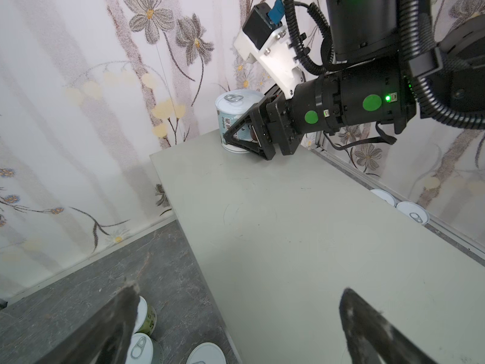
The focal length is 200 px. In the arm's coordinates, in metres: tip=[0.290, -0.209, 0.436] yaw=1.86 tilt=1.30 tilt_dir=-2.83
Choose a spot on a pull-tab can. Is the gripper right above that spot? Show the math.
Pull-tab can: at (234, 105)
Spot straight below the gripper: (242, 343)
Gap right in the picture ≈ -0.003 m
Gap up in the picture ≈ 0.244 m
Picture right, in the arm's axes = (cos(yaw), sin(yaw)) = (cos(1.86), sin(1.86)) = (-0.285, 0.958)
Picture up, in the arm's axes = (-sin(yaw), cos(yaw)) = (-0.958, -0.285)
Move = gap right × picture right + gap up × picture up = -0.003 × (-0.285, 0.958) + 0.244 × (-0.958, -0.285) = (-0.233, -0.072) m
Goal = tip + move = (0.290, -0.209) + (-0.233, -0.072) = (0.057, -0.281) m
Length of the move = √((-0.233)² + (-0.072)²) = 0.244 m
Lined up (within 0.02 m)? 0.244 ≥ 0.02, so no
